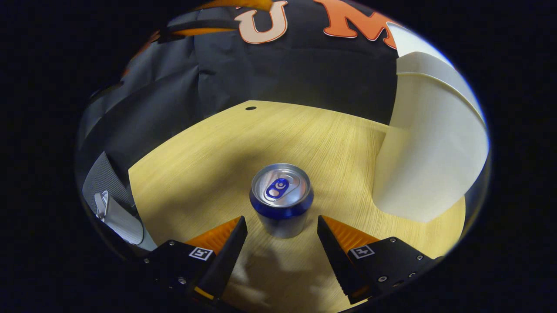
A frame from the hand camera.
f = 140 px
lens-to-point at (250, 138) distance: 36.9 cm
the table at (209, 164) depth from viewpoint: 29.2 cm
the point at (345, 255)/the point at (345, 77) farther from lens: The point at (345, 77)
